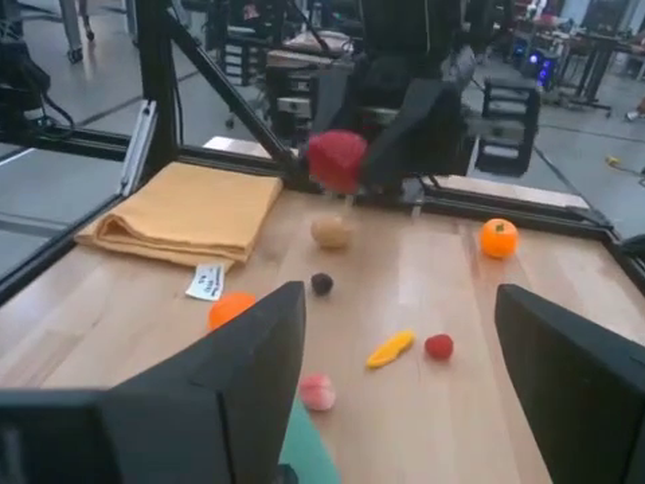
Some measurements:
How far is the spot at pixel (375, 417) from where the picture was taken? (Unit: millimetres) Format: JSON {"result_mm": 353}
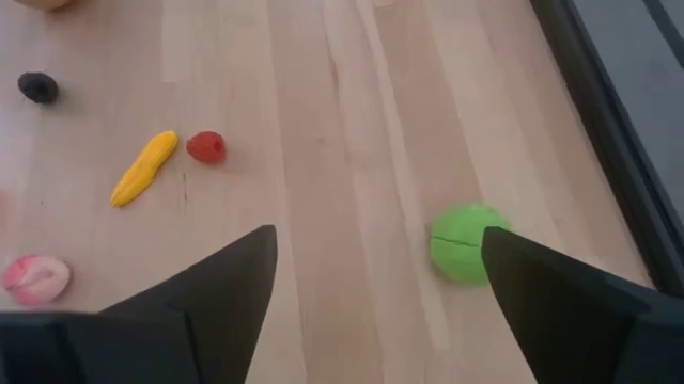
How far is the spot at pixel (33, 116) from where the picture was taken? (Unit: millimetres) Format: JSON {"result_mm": 267}
